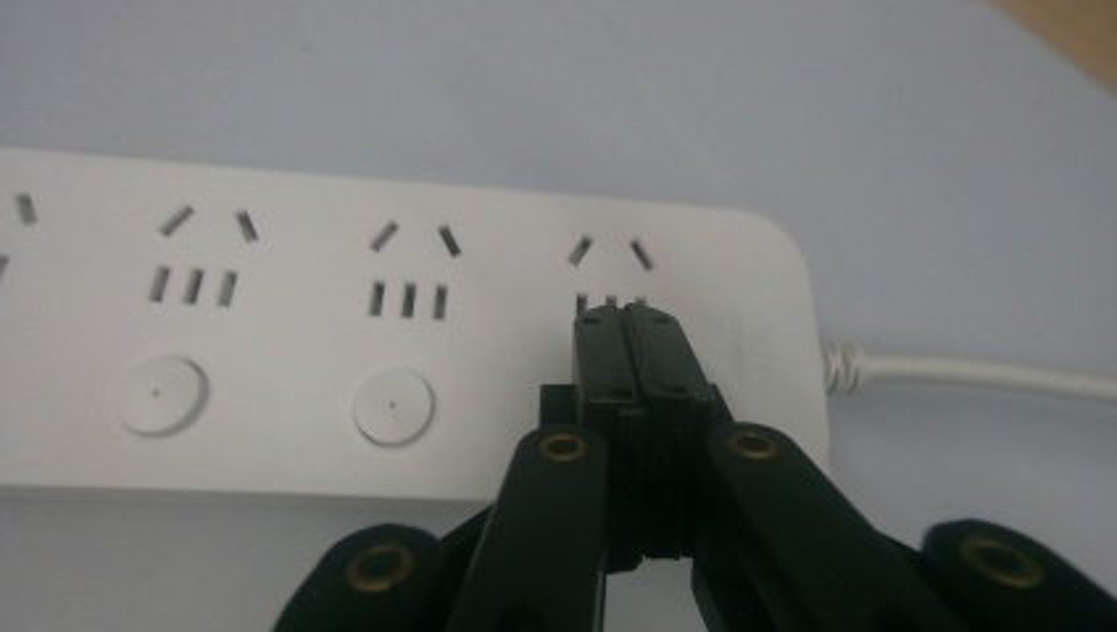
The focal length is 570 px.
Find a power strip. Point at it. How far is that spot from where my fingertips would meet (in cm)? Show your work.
Where the fingertips would meet: at (603, 349), depth ≈ 11.2 cm
Power strip: at (285, 333), depth ≈ 11.1 cm
Ahead = object depth - fingertip depth = 11.1 - 11.2 = -0.1 cm
Right of the fingertips ≈ -6.2 cm
Down from the fingertips ≈ -0.3 cm
Distance = sqrt(ahead^2 + right^2 + down^2) = sqrt((-0.1)^2 + (-6.2)^2 + (-0.3)^2) = 6.2 cm
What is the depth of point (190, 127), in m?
0.16
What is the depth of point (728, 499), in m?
0.06
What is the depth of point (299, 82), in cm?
17.1
